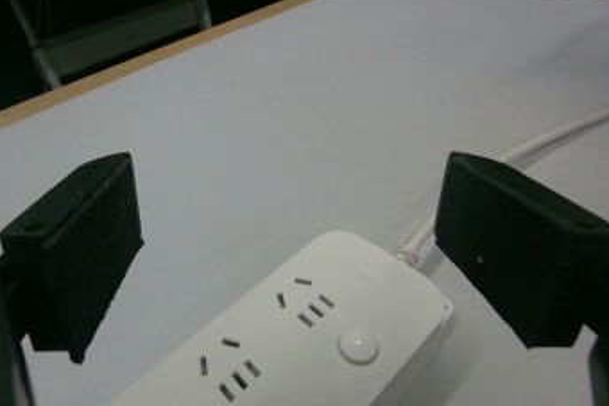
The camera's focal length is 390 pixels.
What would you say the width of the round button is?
1.4 centimetres
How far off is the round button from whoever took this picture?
14.8 centimetres
